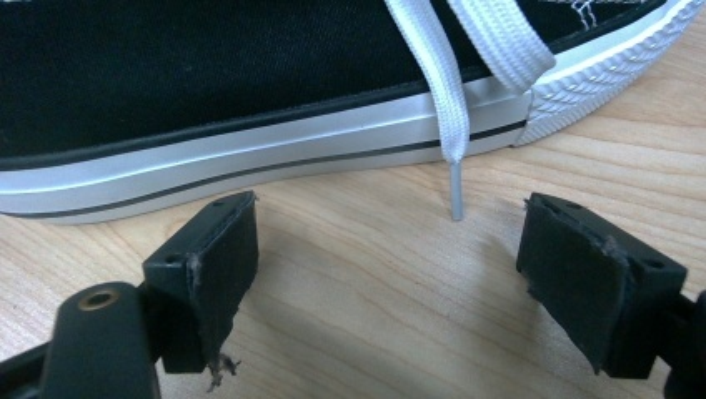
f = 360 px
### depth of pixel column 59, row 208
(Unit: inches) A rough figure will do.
Maybe 4 inches.

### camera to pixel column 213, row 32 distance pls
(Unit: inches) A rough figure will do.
That's 3 inches.

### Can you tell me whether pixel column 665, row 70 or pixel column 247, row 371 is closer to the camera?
Pixel column 247, row 371 is closer to the camera.

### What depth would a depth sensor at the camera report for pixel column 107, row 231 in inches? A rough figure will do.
The camera is 4 inches from pixel column 107, row 231.

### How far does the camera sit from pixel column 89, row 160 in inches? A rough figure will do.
Close to 3 inches.

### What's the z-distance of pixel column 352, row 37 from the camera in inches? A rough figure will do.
3 inches.

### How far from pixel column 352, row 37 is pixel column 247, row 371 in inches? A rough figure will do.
Straight line: 3 inches.

